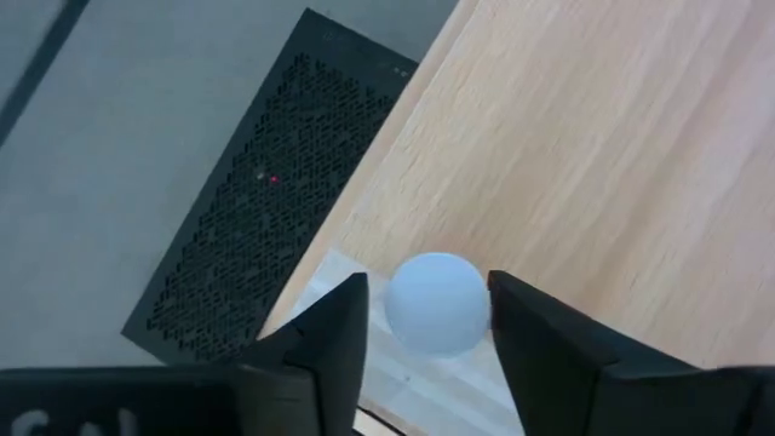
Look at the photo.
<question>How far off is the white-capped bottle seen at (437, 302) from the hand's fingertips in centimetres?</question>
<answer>1.6cm</answer>
